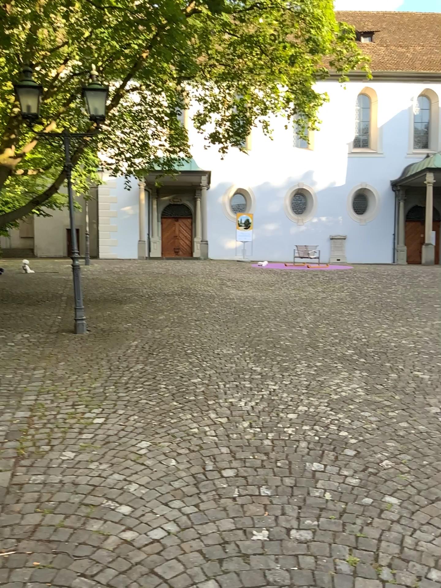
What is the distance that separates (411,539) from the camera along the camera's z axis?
216 cm

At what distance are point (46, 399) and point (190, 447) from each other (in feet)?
5.26

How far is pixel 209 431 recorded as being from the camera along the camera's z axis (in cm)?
337

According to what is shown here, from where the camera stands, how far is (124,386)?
4.47 metres

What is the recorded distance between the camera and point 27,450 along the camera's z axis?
124 inches

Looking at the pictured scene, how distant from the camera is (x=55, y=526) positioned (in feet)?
7.54

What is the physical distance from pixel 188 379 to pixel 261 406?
100 centimetres

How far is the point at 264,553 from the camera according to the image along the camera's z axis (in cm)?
209

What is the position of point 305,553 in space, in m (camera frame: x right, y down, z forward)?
(0.36, 1.13, 2.08)

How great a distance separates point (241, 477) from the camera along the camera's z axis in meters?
2.73

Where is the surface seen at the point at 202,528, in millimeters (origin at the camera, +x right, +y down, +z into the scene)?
(-81, 1112, 2266)

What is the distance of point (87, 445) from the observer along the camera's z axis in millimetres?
3184

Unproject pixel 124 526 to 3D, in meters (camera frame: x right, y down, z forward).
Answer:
(-0.45, 1.11, 2.29)

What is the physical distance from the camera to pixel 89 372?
4.91m
